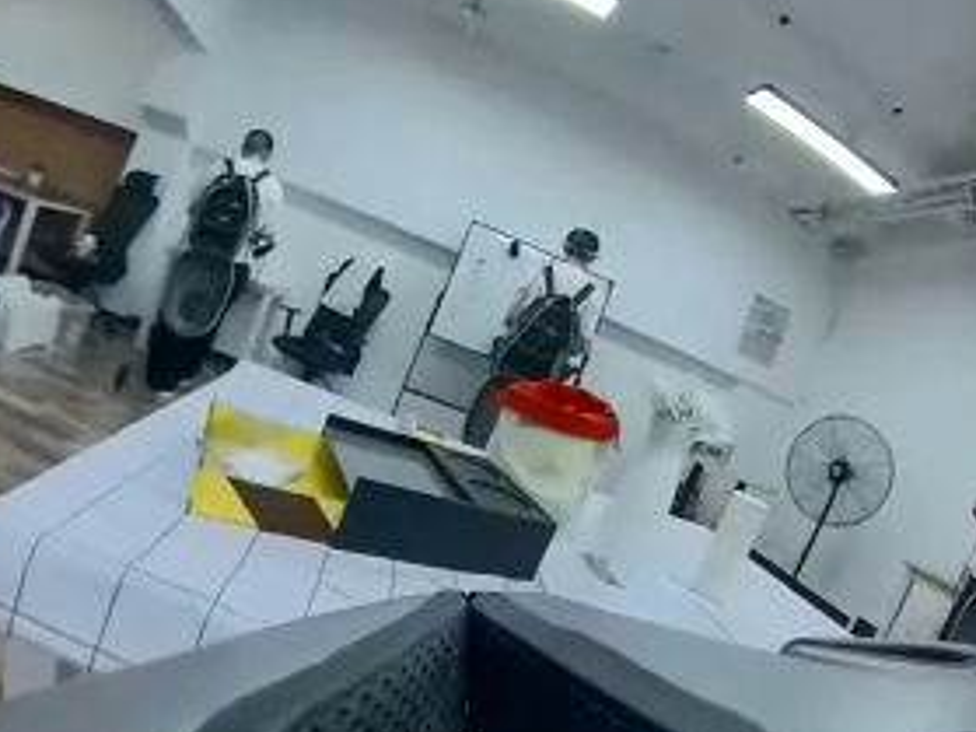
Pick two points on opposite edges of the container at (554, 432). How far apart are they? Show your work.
Physical size ≈ 17.7 cm
Edges: (498, 410), (600, 472)
Size in the image = √((600 − 498)² + (472 − 410)²) = 119 px
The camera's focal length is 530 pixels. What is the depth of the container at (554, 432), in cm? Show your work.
Distance = focal length × physical size / size in the image = 530 × 17.7 / 119 = 78.8 cm
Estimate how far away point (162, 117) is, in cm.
342.1
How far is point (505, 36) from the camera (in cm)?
379.1
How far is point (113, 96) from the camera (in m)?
3.454
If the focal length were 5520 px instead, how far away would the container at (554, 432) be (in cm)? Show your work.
Distance = focal length × physical size / size in the image = 5520 × 17.7 / 119 = 821.0 cm
